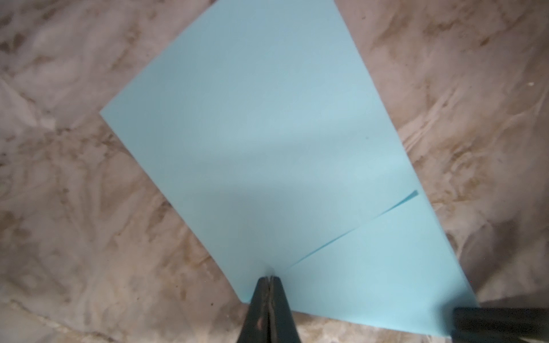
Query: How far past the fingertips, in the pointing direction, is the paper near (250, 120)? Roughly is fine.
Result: 0.03 meters
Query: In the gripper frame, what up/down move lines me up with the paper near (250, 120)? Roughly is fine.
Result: up by 0.07 meters
